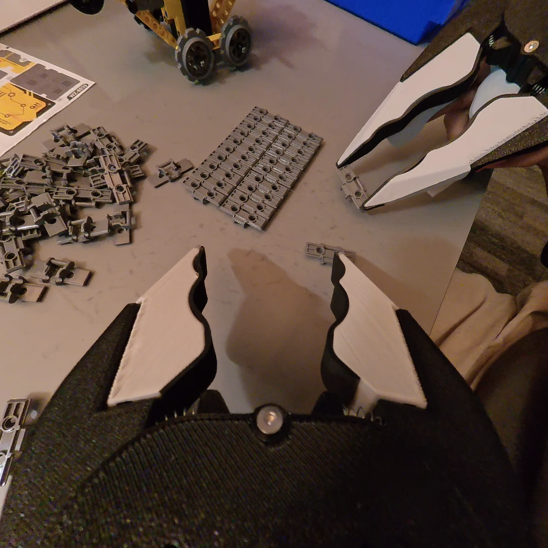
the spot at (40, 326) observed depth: 146 mm
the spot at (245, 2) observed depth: 311 mm
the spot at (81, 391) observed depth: 61 mm
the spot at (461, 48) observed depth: 145 mm
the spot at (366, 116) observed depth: 248 mm
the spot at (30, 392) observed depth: 133 mm
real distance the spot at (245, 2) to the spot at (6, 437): 502 mm
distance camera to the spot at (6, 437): 119 mm
